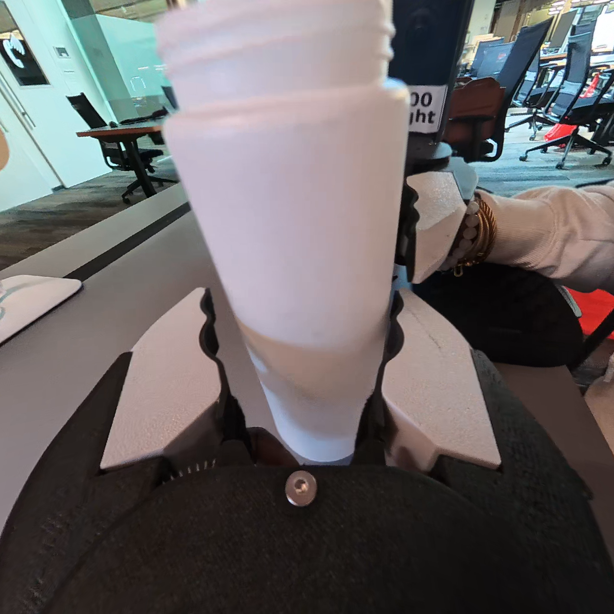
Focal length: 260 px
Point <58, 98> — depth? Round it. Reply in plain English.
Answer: Point <58, 98> is at a depth of 3.7m.
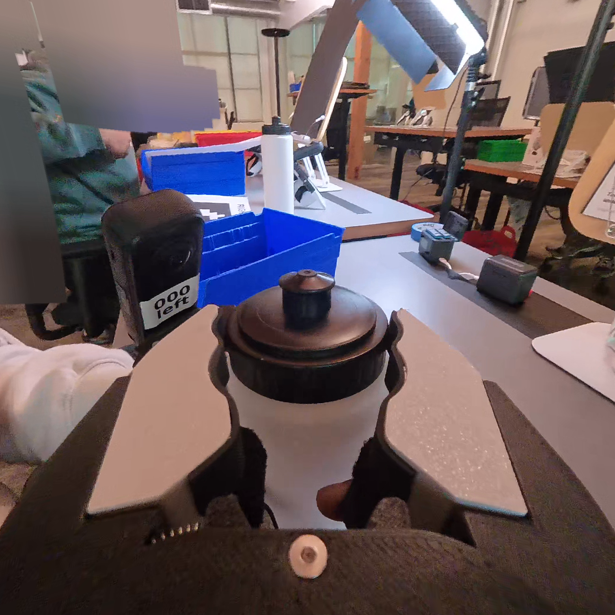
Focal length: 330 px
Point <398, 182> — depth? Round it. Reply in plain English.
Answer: Point <398, 182> is at a depth of 3.3m.
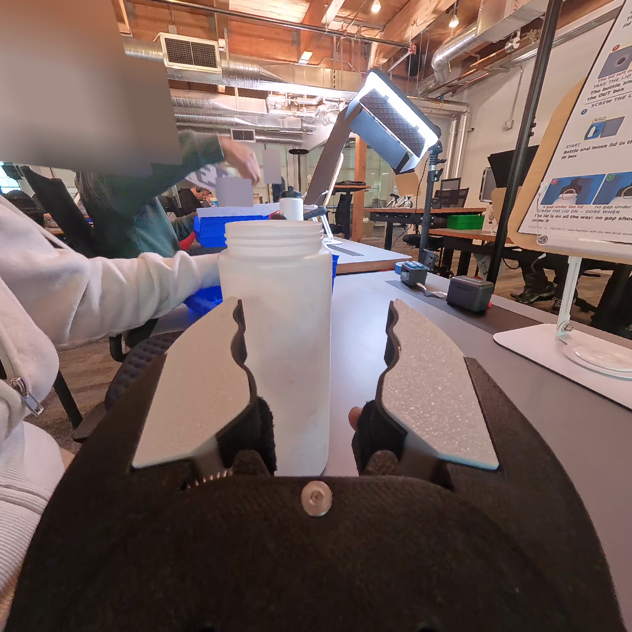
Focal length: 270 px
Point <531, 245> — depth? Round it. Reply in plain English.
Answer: Point <531, 245> is at a depth of 0.4m.
